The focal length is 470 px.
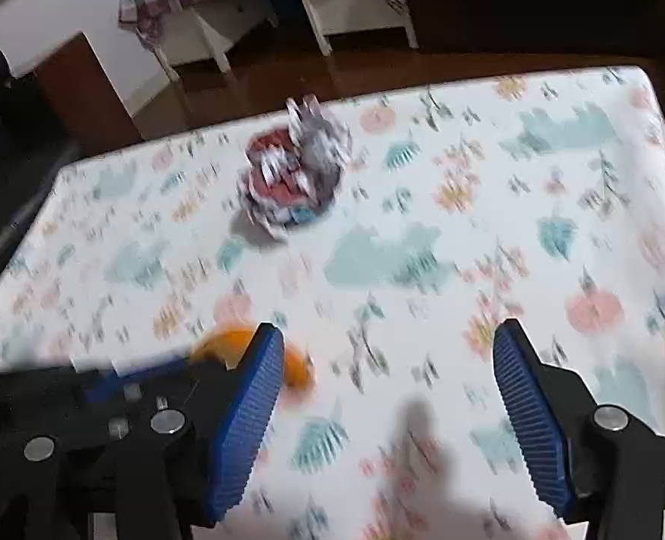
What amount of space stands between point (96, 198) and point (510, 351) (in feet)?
1.24

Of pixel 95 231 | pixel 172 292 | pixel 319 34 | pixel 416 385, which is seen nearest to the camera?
pixel 416 385

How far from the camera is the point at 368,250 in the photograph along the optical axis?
230mm

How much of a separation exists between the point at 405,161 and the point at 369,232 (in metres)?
0.05

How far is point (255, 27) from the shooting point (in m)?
1.94

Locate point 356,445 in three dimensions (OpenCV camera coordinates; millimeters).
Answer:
(8, 68, 170)

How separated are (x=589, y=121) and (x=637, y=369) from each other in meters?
0.15

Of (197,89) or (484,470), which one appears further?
(197,89)

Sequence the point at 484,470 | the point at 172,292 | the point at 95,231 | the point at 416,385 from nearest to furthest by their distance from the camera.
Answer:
the point at 484,470
the point at 416,385
the point at 172,292
the point at 95,231

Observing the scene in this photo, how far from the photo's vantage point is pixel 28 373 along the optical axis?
169mm

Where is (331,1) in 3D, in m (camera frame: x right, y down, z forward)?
(-0.025, -0.894, 1.378)

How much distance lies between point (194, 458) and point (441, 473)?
0.10m

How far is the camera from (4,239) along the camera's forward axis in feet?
2.87

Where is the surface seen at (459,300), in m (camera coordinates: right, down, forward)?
(0.054, 0.014, 0.193)

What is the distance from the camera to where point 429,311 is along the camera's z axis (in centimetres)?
19.6

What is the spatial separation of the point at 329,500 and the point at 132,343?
5.95 inches

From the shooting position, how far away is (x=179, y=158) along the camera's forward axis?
35.1cm

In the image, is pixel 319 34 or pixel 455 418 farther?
pixel 319 34

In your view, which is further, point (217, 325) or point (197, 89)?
point (197, 89)

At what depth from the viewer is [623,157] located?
200 mm

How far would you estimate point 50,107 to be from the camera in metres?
0.92

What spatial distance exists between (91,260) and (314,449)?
9.41 inches

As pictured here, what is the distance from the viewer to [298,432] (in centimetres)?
18.2
